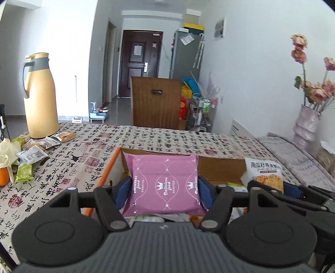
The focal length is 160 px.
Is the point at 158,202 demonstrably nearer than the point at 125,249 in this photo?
No

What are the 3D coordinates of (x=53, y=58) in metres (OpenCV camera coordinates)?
(-1.998, -1.475, 2.001)

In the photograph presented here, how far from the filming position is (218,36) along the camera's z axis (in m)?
1.849

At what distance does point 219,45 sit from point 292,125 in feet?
5.608

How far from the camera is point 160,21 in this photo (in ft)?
11.856

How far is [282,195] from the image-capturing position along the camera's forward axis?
0.115m

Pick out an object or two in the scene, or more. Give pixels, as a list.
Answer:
- grey collar [39,64]

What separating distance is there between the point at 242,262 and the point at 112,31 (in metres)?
4.359

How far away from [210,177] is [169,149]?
0.172 m

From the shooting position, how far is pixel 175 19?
3493mm

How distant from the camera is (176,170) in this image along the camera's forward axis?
144 millimetres

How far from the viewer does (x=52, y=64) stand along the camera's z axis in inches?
80.54

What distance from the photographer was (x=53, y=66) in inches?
81.37

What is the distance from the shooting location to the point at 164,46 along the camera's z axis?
13.167ft

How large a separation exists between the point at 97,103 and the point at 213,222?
3356 millimetres

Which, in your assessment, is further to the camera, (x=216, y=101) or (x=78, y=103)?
(x=78, y=103)

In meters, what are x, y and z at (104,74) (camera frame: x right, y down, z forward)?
(-1.380, -1.505, 3.176)

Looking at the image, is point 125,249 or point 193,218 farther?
point 193,218
